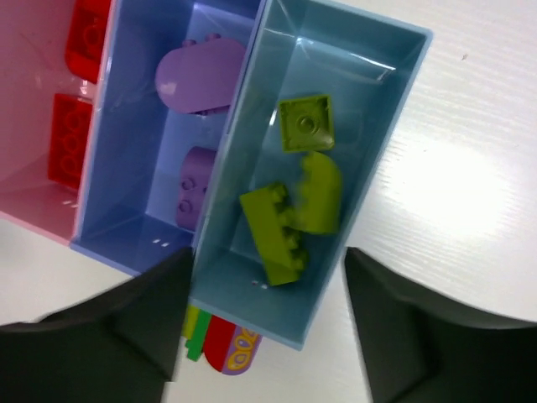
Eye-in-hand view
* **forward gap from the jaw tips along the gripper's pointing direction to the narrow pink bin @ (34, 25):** 0.135 m.
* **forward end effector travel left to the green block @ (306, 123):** 0.093 m.
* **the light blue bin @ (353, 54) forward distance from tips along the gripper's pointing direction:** 0.127 m.
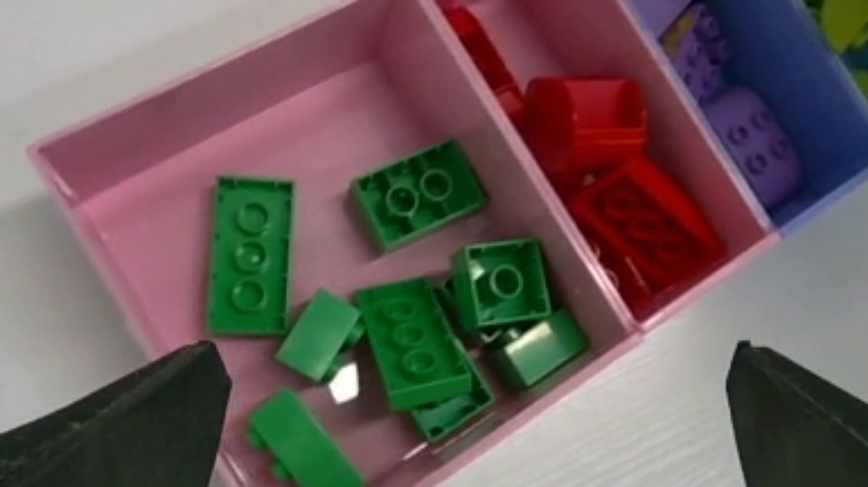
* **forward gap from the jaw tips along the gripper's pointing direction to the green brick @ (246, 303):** 0.131 m.
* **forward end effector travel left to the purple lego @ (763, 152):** 0.224 m.
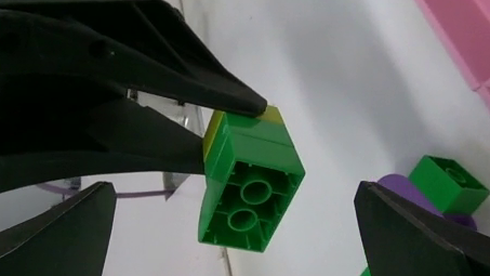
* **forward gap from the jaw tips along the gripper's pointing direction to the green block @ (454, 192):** 0.047 m.
